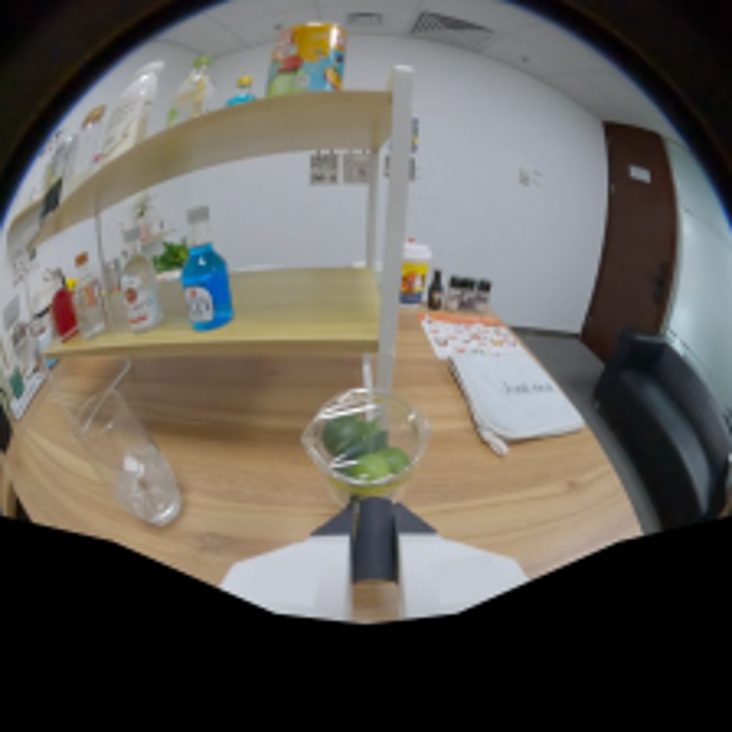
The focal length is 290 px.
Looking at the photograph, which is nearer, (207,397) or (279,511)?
(279,511)

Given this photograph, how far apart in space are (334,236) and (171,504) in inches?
75.81

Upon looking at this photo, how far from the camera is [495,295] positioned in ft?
6.942

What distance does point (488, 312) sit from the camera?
26.59 inches

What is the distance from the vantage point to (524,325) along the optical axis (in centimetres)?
227.9

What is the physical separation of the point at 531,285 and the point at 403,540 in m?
2.525

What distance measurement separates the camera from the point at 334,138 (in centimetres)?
20.8

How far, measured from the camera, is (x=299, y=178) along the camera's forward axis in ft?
5.104

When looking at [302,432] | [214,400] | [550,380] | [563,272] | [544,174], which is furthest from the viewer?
[563,272]

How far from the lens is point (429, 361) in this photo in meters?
0.472

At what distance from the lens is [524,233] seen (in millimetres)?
1808

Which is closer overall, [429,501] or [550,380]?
[429,501]

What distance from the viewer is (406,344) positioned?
1.694ft

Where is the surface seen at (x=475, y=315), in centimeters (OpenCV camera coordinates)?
(26.6, -12.9, 65.4)

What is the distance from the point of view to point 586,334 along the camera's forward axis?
7.223 ft

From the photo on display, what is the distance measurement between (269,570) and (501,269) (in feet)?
7.761

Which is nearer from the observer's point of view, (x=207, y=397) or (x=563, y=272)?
(x=207, y=397)

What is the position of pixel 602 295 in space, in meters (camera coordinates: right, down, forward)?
(2.229, -0.683, 1.908)

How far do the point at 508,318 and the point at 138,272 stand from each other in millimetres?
2527

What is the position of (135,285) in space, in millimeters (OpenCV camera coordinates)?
(-198, -71, 176)

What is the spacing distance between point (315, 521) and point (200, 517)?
0.119 metres

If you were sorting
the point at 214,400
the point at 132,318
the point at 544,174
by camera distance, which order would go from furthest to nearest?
the point at 544,174 → the point at 214,400 → the point at 132,318

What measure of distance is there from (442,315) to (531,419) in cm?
36.7
